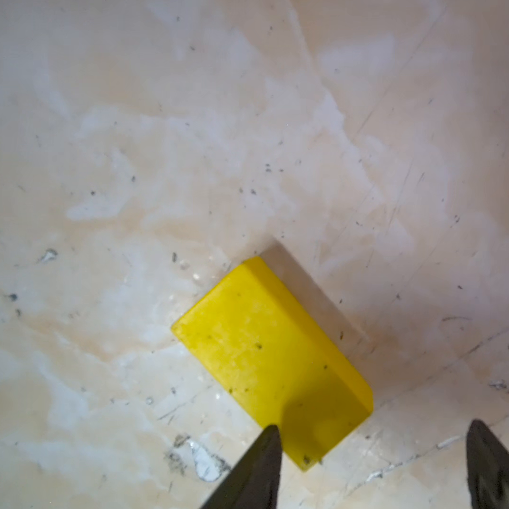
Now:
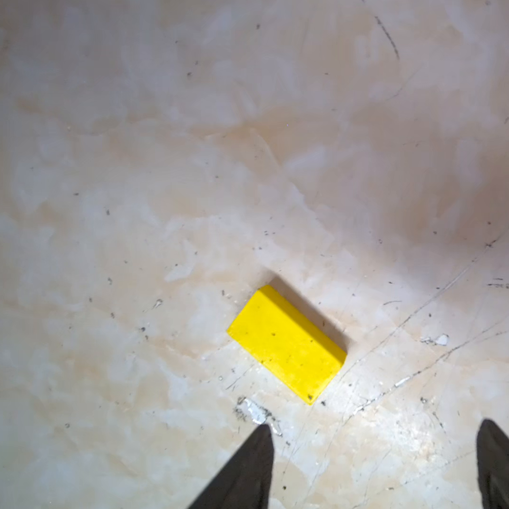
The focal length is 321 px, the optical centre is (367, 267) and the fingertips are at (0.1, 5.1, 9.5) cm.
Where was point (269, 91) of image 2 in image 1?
out of view
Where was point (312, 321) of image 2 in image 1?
[324, 331]
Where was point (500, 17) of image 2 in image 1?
out of view
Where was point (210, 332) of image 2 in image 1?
[140, 321]
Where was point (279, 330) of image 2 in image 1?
[271, 341]
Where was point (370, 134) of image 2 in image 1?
[473, 38]
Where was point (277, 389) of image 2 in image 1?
[246, 430]
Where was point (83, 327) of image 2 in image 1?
out of view
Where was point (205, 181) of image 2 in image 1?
[169, 51]
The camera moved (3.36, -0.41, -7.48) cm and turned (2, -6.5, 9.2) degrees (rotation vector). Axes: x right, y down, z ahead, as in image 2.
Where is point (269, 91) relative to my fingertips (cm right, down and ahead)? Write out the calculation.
Match in image 1: out of view, so can't triangulate
Depth ≈ 17.9 cm
Right of the camera ≈ -5.5 cm
Down from the camera ≈ -9.1 cm
From the fingertips = (right, down, depth) − fingertips = (-5.5, -9.1, 17.9) − (0.1, 5.1, 9.5) = (-5.6, -14.2, 8.4) cm
Would closing now pinch that exact spot? no
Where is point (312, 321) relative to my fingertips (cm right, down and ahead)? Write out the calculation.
Match in image 1: (324, 331)
Lens distortion: small
Without the rotation = (324, 331) rotated by (-2, 6.5, -9.2) degrees = (372, 345)
Shift in x = 372 − 312 = 60 px
Pixels from centre = 372 − 367 = 5 px
Depth = (focal length × move right − pixels from centre × move ahead) / shift = (321 × 3.36 − 5 × (-7.48)) / 60 = (1078.56 − (-37.4)) / 60 = 1115.96 / 60 = 18.6 cm
Right of the camera = (x − centre x) × depth / focal length = (312 − 367) × 18.6 / 321 = -3.2 cm
Down from the camera = (y − centre y) × depth / focal length = (321 − 267) × 18.6 / 321 = 3.1 cm
From the fingertips = (right, down, depth) − fingertips = (-3.2, 3.1, 18.6) − (0.1, 5.1, 9.5) = (-3.3, -2.0, 9.1) cm
Would closing now pinch that exact spot? no
